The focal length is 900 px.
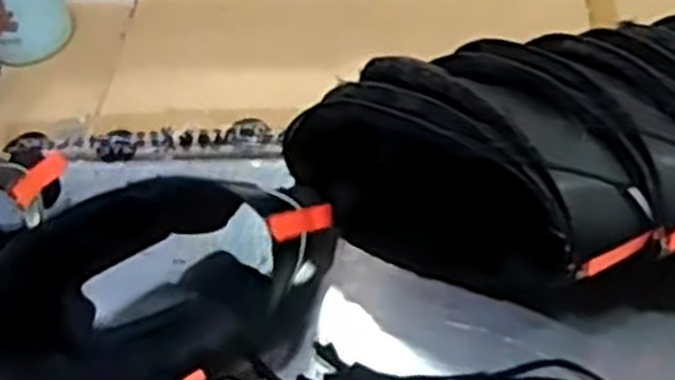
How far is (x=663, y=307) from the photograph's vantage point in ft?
1.896

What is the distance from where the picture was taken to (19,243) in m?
0.573

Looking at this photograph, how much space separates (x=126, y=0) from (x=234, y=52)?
0.392ft

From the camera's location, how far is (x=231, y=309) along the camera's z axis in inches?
22.85

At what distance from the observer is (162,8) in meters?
0.816

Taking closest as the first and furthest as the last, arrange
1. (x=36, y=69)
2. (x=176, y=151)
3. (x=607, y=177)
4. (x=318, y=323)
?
(x=607, y=177), (x=318, y=323), (x=176, y=151), (x=36, y=69)

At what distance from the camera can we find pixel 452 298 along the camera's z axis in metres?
0.612

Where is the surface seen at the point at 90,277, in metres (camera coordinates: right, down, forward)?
(-0.166, 0.058, 0.610)

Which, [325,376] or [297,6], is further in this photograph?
[297,6]

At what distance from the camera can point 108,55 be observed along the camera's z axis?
0.789 meters

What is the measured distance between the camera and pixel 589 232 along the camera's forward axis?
0.531 m

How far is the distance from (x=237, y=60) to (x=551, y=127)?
365 mm

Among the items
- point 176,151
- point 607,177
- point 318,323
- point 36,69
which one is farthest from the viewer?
point 36,69

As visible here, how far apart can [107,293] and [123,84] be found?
21.8 cm

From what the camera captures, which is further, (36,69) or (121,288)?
(36,69)

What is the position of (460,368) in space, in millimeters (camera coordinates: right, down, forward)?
(81, 117, 592)

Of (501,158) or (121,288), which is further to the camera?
(121,288)

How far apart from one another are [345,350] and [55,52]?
402mm

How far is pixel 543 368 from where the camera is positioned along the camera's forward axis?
0.569m

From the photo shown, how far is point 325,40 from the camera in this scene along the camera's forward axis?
0.813 meters

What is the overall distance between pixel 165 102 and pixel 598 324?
407 millimetres

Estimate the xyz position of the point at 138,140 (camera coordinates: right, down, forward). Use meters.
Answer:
(-0.158, -0.040, 0.715)

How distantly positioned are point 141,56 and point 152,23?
41 mm
